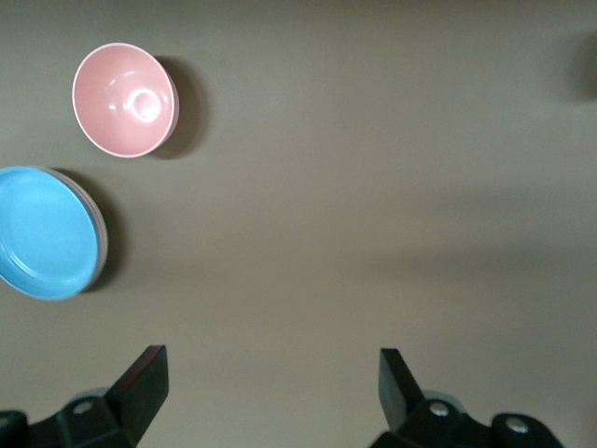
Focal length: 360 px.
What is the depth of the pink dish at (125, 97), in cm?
46.1
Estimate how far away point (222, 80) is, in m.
0.477
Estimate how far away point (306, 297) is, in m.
0.526
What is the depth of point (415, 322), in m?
0.513
